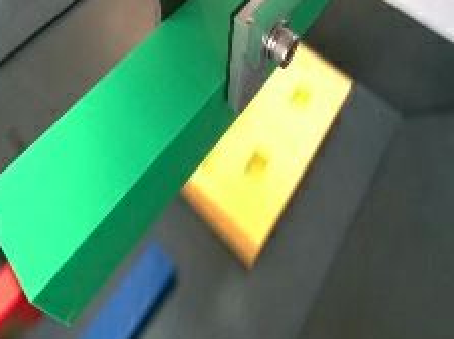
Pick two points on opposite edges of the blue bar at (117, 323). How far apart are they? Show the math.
True span ≈ 3.9 cm
Edges: (102, 312), (134, 336)
Span in pixels = √((134 - 102)² + (336 - 312)²) = 40 px
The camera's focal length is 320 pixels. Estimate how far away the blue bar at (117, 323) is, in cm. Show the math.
Depth = focal length × true span / span in pixels = 320 × 3.9 / 40 = 31.2 cm
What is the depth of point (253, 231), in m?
0.349
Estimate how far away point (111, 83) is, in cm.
12.5
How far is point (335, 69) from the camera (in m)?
0.520
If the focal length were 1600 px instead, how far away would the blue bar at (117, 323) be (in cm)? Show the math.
Depth = focal length × true span / span in pixels = 1600 × 3.9 / 40 = 156.0 cm
